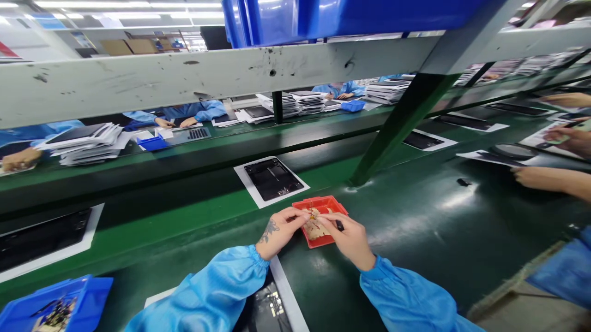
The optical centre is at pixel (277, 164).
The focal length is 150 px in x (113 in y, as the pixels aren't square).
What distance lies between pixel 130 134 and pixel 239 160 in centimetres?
86.4

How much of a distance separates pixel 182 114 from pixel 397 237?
1537mm

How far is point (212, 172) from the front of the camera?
2.100 ft

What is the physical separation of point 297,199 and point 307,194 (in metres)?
0.04

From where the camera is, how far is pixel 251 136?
97.8 cm

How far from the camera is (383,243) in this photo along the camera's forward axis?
1.202ft

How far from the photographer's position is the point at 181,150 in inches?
33.01

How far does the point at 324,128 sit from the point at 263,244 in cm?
107.3

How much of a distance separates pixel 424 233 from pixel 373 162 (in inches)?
11.07

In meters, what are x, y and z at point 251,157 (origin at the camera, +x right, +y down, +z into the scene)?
(-0.125, -0.047, 0.714)

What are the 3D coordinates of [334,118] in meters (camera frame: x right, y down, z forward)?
(0.431, -0.465, 1.110)

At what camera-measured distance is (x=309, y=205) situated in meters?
0.46

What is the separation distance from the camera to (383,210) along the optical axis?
1.467 feet

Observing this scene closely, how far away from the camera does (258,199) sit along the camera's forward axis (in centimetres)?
50.1

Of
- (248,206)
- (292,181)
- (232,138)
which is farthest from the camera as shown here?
(232,138)

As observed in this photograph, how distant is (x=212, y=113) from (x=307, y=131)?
716 mm

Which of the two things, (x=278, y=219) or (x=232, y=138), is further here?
(x=232, y=138)

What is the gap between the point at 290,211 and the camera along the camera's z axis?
1.022 feet

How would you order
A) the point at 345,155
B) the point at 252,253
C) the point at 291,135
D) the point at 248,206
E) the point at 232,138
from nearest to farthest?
the point at 252,253 → the point at 248,206 → the point at 345,155 → the point at 232,138 → the point at 291,135

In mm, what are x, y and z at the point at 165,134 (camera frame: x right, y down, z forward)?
(-738, -267, 968)

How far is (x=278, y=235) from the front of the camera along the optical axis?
0.27 m

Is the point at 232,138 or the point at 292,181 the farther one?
the point at 232,138
